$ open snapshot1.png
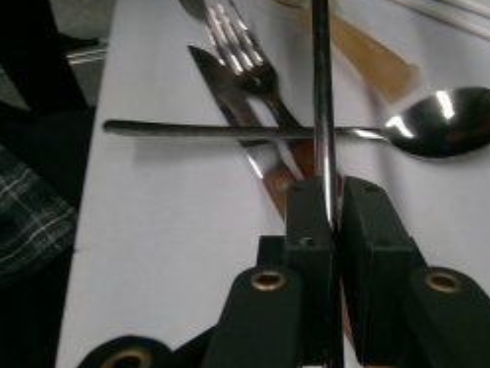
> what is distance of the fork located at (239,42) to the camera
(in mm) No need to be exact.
240mm
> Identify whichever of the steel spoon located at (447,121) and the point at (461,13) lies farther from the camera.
the point at (461,13)
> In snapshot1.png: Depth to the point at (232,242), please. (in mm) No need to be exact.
185mm
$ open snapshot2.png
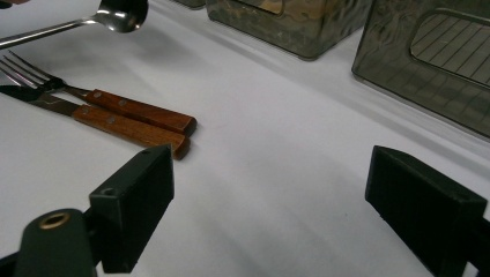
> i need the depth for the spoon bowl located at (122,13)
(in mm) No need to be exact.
192mm
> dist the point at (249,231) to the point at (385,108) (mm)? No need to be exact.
130mm
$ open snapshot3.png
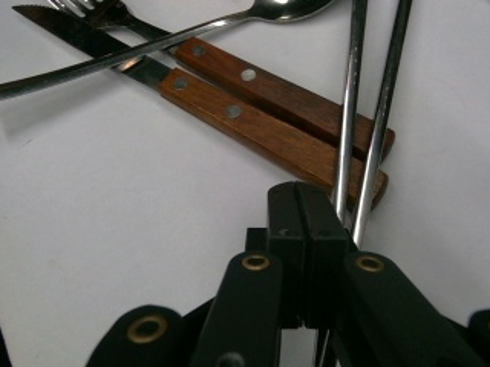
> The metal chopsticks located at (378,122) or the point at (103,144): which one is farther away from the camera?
the point at (103,144)
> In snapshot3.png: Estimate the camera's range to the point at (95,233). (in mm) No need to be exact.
125mm
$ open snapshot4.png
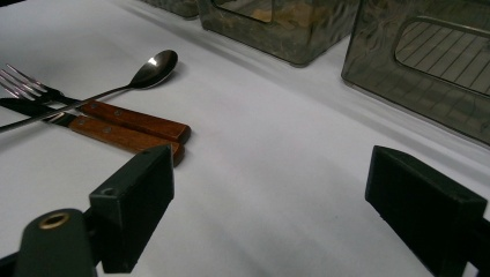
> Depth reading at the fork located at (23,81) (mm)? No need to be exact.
241mm
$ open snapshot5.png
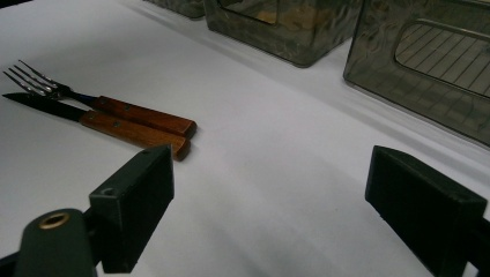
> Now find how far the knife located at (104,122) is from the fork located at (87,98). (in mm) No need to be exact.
51mm
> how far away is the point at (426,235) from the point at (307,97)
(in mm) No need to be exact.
148mm
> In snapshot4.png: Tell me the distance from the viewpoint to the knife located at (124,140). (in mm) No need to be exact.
171mm
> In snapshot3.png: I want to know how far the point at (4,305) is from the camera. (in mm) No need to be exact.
118mm
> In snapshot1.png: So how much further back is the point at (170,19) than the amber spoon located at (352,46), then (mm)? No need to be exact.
59mm
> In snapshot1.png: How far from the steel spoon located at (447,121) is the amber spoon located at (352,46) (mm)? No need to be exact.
65mm
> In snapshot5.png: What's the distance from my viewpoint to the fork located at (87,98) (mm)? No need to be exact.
220mm
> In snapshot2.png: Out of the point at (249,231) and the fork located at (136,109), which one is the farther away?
the fork located at (136,109)
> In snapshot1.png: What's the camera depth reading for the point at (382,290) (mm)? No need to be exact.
72mm
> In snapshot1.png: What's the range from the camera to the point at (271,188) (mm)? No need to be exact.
184mm
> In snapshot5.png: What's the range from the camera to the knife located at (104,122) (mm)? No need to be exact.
189mm
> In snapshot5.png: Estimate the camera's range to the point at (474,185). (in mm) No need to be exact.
142mm
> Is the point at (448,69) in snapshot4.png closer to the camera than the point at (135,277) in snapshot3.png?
no
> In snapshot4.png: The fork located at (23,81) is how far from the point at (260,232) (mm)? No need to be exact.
269mm
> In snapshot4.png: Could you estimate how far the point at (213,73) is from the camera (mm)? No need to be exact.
233mm
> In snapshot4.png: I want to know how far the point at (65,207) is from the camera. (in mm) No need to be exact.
150mm
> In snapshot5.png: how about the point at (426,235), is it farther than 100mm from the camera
no
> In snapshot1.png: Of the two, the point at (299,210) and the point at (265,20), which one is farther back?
the point at (265,20)
